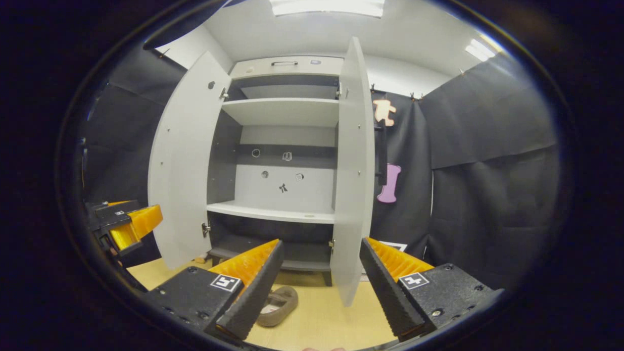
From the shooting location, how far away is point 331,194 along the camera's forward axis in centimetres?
76.8

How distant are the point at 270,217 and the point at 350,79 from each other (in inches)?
20.01

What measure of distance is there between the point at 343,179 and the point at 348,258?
21.8cm

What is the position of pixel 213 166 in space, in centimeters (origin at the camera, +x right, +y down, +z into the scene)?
(-39.1, -4.0, 55.7)

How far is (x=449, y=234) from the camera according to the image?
27.57 inches

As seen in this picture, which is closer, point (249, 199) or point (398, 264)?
point (398, 264)

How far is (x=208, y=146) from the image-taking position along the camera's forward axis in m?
0.503

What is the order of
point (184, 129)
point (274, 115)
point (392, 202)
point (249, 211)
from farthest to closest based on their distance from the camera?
point (392, 202) > point (274, 115) > point (249, 211) > point (184, 129)

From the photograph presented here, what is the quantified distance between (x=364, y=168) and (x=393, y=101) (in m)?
1.202

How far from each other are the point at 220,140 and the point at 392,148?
3.381 feet

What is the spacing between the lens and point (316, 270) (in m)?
0.455

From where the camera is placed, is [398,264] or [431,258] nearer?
[398,264]

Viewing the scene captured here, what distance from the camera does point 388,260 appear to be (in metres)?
0.096

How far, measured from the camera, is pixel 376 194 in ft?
3.222

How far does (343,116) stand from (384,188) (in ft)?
2.390

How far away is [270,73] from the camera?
21.58 inches

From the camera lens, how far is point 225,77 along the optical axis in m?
0.490

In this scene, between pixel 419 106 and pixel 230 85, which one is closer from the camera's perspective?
pixel 230 85

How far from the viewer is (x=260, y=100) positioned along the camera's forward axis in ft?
1.772

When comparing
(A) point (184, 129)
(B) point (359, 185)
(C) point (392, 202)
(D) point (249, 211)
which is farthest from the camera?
(C) point (392, 202)

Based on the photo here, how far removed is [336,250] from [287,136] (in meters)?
0.628

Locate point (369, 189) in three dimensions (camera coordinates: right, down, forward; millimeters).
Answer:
(86, 23, 231)

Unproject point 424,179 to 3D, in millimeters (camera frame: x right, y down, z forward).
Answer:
(804, 26, 956)
